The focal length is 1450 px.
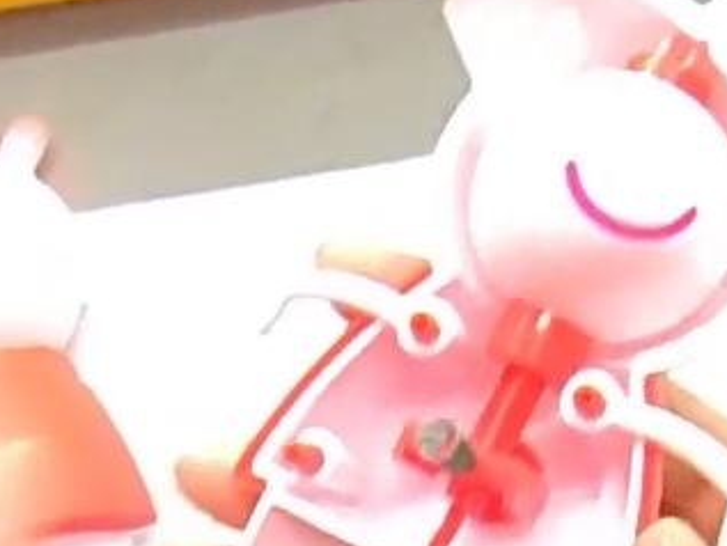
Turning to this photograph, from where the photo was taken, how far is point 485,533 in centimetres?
19.1

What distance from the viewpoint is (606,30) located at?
0.653ft

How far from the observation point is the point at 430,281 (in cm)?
18.6

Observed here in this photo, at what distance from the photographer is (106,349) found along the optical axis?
10.32 inches

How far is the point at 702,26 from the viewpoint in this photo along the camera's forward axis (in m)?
0.184

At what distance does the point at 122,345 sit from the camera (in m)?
0.263

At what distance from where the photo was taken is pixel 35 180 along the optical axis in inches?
10.77

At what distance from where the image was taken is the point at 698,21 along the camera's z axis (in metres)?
0.184

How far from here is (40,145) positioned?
0.274 meters

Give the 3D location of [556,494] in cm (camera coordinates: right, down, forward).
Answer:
(2.6, 3.0, 19.1)
